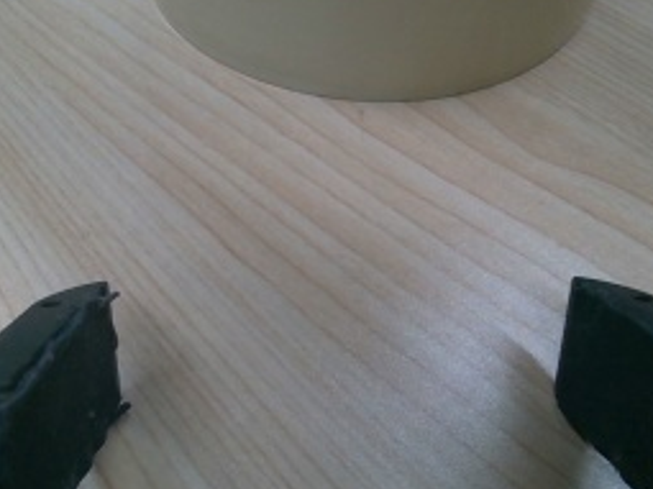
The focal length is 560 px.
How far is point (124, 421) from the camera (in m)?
0.100
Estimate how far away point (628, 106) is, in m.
0.137
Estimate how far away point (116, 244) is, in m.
0.118
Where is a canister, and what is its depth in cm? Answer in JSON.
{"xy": [377, 26], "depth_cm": 11.8}
